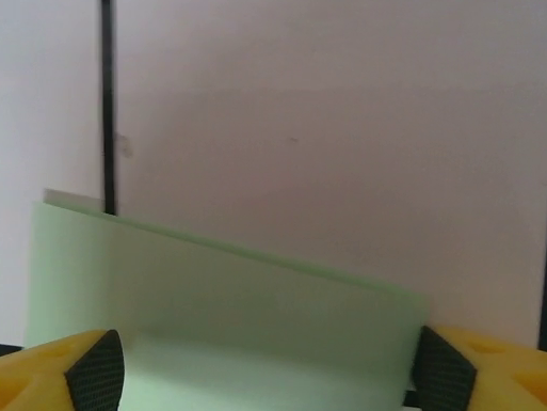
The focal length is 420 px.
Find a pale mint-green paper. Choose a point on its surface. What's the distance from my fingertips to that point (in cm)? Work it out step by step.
Where the fingertips would meet: at (268, 350), depth ≈ 9.3 cm
Pale mint-green paper: at (253, 349), depth ≈ 10.1 cm
Forward = object depth − fingertip depth = 10.1 − 9.3 = 0.8 cm
Right of the fingertips ≈ -0.3 cm
Down from the fingertips ≈ 0.3 cm
Distance = √(forward² + right² + down²) = √(0.8² + (-0.3)² + 0.3²) = 0.9 cm
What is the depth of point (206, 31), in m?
0.10
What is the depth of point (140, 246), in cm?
10.4
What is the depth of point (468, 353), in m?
0.07
